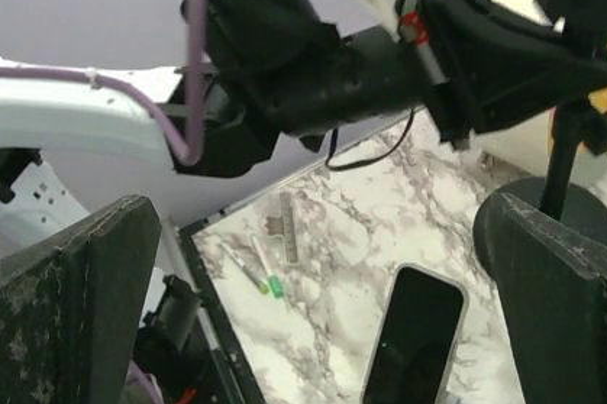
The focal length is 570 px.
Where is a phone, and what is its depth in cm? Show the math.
Position in the image: (420, 325)
Edges: (375, 343), (450, 365)
Size in the image = √((450 - 375)² + (365 - 343)²) = 78 px
True size ≈ 7.4 cm
Distance = focal length · true size / size in the image = 570 · 7.4 / 78 = 54.1 cm
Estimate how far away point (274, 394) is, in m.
0.643
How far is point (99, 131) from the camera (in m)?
0.402
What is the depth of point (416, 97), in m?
0.338
